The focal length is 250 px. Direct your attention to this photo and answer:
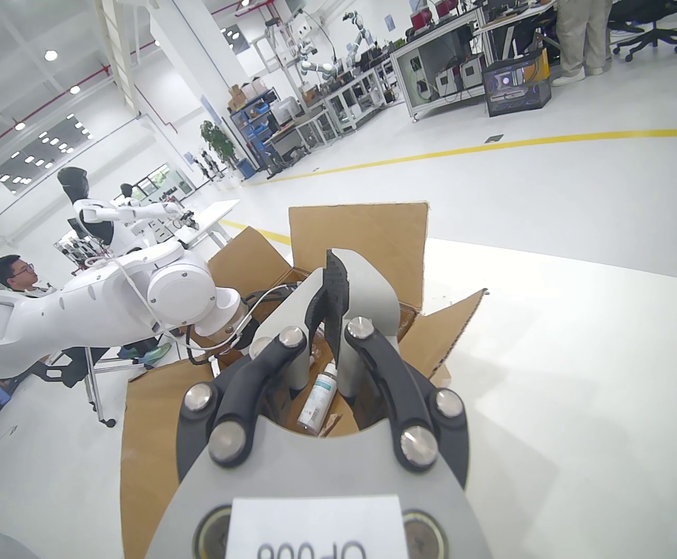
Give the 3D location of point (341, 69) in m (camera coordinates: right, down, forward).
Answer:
(0.230, -3.714, 4.575)

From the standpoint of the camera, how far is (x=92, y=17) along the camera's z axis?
4.354 meters

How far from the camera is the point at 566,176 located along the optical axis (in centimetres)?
134.8

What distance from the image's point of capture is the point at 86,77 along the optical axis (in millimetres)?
5489

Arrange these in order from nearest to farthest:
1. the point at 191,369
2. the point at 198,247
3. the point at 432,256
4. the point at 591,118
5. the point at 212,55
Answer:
the point at 191,369
the point at 432,256
the point at 591,118
the point at 198,247
the point at 212,55

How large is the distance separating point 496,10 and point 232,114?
4.670m

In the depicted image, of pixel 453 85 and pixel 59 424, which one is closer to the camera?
pixel 59 424

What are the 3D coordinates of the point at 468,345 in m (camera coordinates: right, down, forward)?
(0.219, 0.121, 0.393)

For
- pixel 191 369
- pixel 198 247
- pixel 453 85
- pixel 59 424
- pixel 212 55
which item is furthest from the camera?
pixel 212 55

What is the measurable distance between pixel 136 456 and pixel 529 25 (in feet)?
12.180

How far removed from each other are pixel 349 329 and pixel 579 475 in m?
0.350

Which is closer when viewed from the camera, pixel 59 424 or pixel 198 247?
pixel 59 424

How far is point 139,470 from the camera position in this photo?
0.249 m

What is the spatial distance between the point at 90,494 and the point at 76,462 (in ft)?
1.515

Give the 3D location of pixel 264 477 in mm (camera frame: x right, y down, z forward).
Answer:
(-14, 44, 51)

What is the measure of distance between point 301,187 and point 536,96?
288.3 cm

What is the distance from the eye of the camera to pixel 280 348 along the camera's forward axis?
0.267ft

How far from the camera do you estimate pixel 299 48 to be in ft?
15.341

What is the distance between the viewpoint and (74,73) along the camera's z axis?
5.125 metres

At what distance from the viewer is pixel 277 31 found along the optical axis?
483.1cm

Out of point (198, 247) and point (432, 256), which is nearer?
point (432, 256)

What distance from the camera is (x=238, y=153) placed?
5.987 m

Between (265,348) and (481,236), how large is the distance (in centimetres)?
154.5
